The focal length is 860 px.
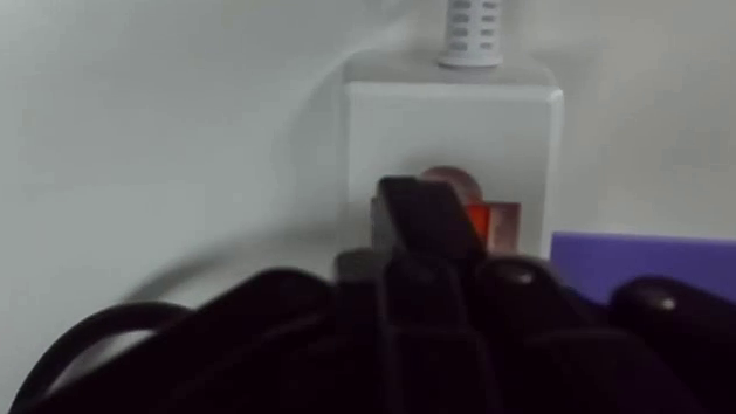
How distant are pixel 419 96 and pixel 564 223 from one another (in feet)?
0.24

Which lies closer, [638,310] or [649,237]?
[638,310]

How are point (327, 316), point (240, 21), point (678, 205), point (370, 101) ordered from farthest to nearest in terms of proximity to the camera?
point (678, 205) → point (240, 21) → point (370, 101) → point (327, 316)

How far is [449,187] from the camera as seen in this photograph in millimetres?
165

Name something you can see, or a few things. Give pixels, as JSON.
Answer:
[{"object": "switch", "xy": [477, 219]}]

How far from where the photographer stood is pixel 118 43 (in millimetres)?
220

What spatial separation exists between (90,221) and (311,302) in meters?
0.14

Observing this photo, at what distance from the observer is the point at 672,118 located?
0.23m

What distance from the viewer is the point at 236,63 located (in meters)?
0.22

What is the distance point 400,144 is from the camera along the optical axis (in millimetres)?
189

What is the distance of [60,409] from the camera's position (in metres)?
0.09

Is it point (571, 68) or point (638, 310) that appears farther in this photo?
point (571, 68)

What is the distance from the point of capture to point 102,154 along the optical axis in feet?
0.76

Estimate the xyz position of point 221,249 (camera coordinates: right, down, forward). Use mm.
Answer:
(-41, 12, 240)

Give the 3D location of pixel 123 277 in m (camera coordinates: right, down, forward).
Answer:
(-0.071, 0.021, 0.243)

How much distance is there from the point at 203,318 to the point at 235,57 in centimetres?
12.3

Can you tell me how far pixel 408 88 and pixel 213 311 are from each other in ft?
0.28

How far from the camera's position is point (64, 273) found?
0.24m
